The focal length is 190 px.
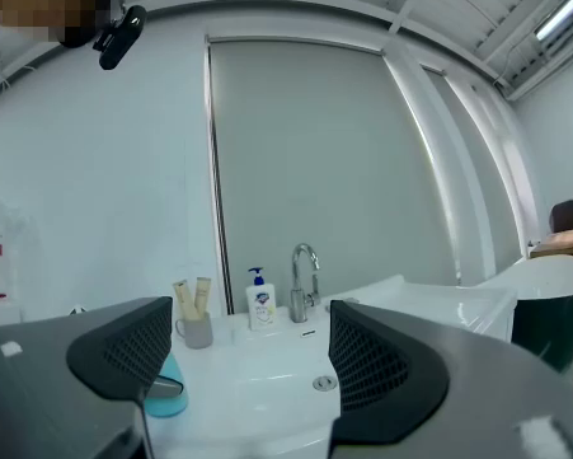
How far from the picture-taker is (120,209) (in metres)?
0.56

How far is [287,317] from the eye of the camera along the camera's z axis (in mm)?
654

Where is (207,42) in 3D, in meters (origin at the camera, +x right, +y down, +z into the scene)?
(-0.494, -1.322, 0.914)

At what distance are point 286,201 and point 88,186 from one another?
90.2 cm

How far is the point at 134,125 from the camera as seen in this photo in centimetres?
60.9

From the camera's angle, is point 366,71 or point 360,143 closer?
point 360,143

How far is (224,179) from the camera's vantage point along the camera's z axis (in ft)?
2.73

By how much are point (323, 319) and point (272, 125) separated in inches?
36.62

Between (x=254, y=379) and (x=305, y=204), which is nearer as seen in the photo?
(x=254, y=379)

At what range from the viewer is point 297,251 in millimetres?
615

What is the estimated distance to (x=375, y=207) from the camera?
1.02m

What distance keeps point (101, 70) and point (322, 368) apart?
1724 mm

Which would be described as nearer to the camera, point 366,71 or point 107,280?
point 107,280

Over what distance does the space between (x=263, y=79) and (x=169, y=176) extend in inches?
33.93

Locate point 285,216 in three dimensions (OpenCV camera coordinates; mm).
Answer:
(-5, -58, 887)

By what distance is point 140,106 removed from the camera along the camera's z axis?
0.62 meters

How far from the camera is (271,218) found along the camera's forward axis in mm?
869
